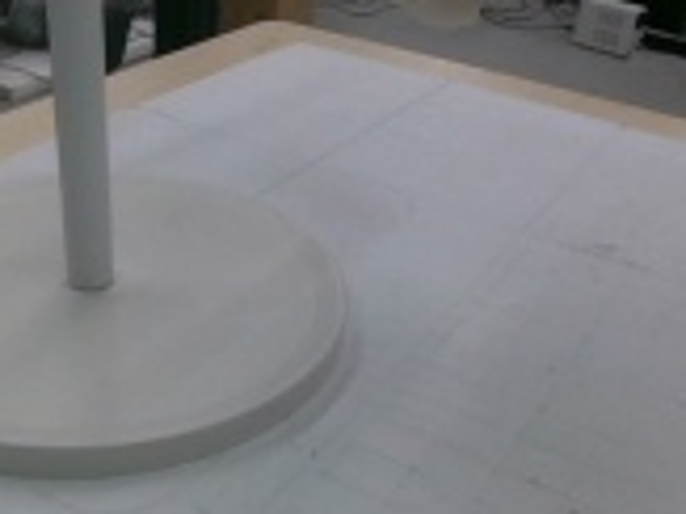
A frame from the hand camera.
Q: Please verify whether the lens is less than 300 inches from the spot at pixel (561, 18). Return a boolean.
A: True
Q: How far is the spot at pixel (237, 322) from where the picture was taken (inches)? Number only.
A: 14.0
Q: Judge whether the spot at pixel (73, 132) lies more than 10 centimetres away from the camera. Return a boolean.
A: True
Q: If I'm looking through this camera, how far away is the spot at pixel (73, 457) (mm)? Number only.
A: 284
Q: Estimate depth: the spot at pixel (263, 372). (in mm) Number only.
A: 331
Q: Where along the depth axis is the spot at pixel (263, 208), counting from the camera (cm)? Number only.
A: 44.9
